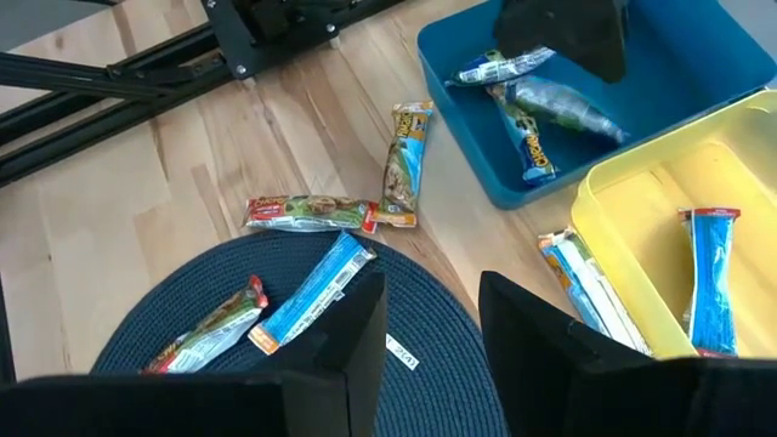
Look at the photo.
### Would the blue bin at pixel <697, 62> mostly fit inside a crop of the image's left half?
no

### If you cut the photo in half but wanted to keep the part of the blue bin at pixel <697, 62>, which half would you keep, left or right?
right

